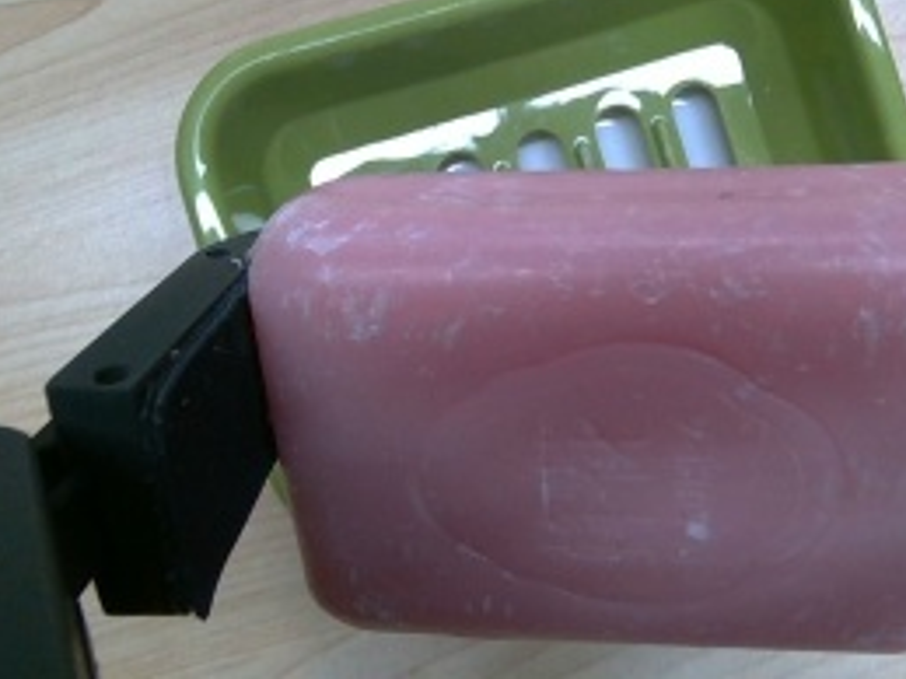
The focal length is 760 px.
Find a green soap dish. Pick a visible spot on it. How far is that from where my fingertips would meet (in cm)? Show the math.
Where the fingertips would meet: at (600, 309), depth: about 11.4 cm
Green soap dish: at (529, 64), depth: about 15.5 cm
Ahead = object depth - fingertip depth = 15.5 - 11.4 = 4.1 cm
Right of the fingertips: about -1.1 cm
Down from the fingertips: about -4.7 cm
Total distance = sqrt(ahead^2 + right^2 + down^2) = sqrt(4.1^2 + (-1.1)^2 + (-4.7)^2) = 6.3 cm
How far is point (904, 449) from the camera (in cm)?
7.4
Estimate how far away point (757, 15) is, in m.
0.158
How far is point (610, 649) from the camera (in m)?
0.166
